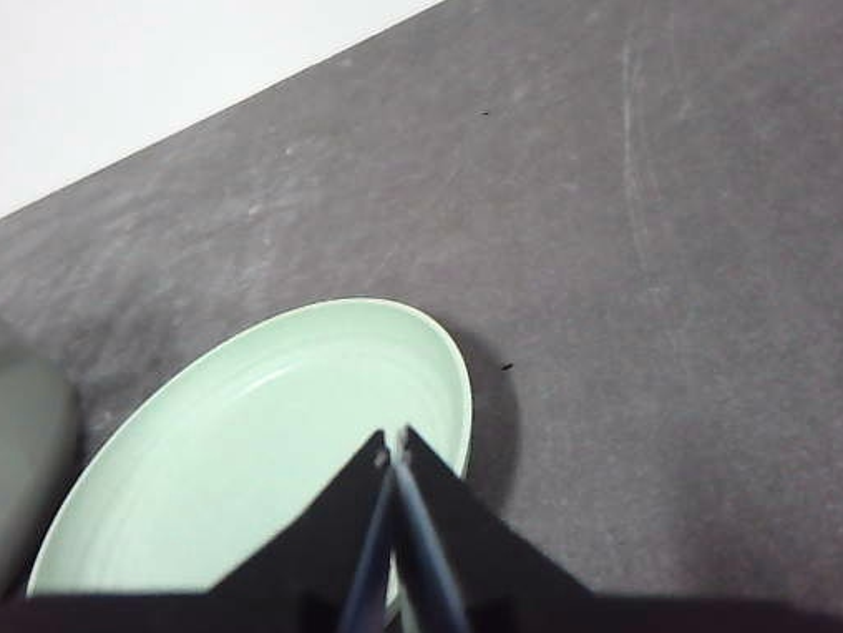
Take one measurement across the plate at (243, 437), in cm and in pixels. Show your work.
True size ≈ 19.5 cm
Edges: (43, 542), (459, 353)
Apparent size = √((459 − 43)² + (542 − 353)²) = 457 px
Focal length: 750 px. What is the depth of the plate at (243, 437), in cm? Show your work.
Distance = focal length × true size ÷ apparent size = 750 × 19.5 ÷ 457 = 32.0 cm
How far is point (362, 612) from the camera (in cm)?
9.1
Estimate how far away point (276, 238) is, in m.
0.51
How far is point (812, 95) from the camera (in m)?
0.35
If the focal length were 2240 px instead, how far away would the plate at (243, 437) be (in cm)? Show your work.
Distance = focal length × true size ÷ apparent size = 2240 × 19.5 ÷ 457 = 95.6 cm
